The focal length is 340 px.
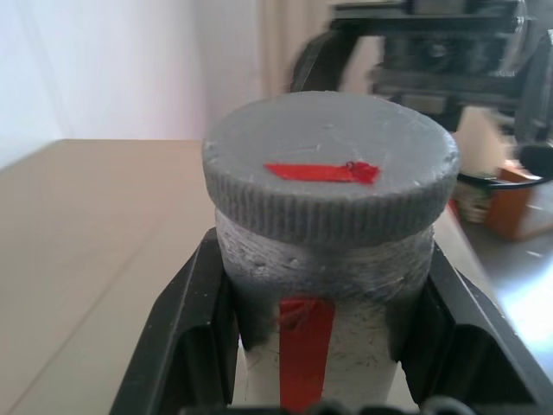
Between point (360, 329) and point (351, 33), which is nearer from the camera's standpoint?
point (360, 329)

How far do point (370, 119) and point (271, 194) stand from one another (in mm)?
30

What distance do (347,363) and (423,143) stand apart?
0.046 meters

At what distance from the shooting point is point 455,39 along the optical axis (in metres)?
0.128

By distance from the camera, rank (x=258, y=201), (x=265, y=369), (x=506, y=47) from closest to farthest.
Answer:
(x=258, y=201) < (x=265, y=369) < (x=506, y=47)

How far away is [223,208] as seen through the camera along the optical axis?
59mm

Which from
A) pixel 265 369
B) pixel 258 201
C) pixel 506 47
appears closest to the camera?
pixel 258 201

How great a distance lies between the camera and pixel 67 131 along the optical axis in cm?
81.9

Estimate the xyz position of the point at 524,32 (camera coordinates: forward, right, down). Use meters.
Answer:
(0.118, 0.086, -0.061)

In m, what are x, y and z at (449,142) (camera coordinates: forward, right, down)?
(0.062, 0.032, -0.012)

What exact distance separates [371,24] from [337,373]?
12.9 centimetres

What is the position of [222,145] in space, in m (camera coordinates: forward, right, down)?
(0.062, -0.010, -0.011)

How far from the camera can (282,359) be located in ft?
0.222

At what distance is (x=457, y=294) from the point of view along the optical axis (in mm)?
64

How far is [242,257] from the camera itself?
62mm

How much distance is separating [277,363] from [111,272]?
0.340m

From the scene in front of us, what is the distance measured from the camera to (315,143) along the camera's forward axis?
0.203ft

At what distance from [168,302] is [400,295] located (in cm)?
4.3

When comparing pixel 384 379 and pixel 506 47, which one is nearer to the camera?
pixel 384 379

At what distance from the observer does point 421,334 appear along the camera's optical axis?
6.8cm

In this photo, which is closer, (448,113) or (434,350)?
(434,350)

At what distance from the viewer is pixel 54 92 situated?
78.3cm

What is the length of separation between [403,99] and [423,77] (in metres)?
0.013
